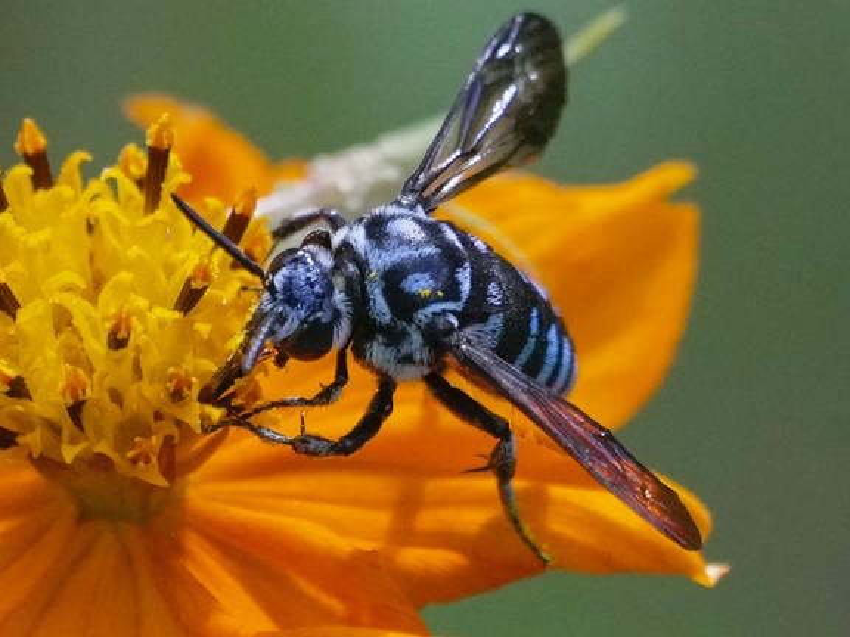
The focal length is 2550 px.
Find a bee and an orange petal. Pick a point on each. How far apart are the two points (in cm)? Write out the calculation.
Bee: pixel (443, 297), depth ≈ 7.6 cm
Orange petal: pixel (441, 503), depth ≈ 8.1 cm
Gap across the image ≈ 0.7 cm
Depth gap = 8.1 − 7.6 = 0.5 cm
Total distance = √(gap across the image² + depth gap²) = √(0.7² + 0.5²) = 0.9 cm
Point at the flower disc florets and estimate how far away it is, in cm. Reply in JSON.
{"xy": [81, 307], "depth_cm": 7.8}
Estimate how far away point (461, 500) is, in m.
0.081
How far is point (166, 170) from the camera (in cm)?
8.3
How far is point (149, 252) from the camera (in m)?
0.080
